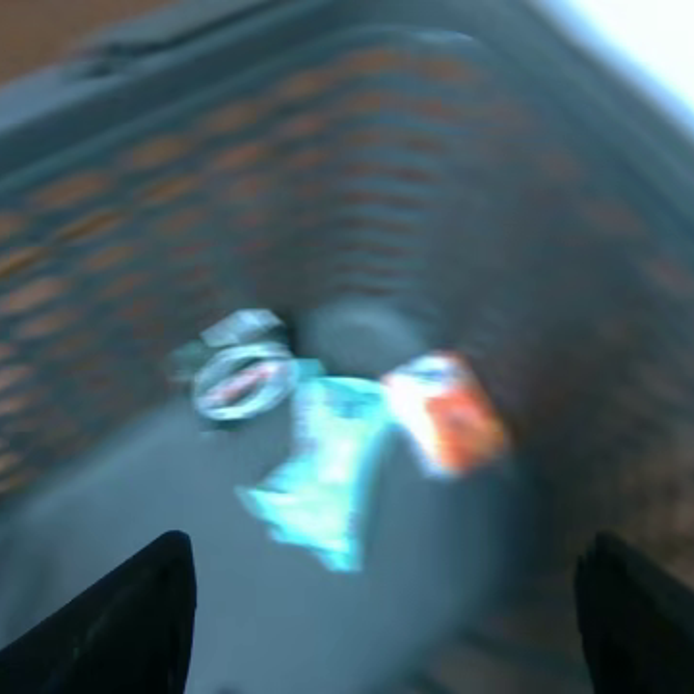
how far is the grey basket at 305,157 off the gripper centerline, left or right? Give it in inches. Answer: left by 1.6 in
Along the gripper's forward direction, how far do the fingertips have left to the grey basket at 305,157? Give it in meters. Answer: 0.258 m
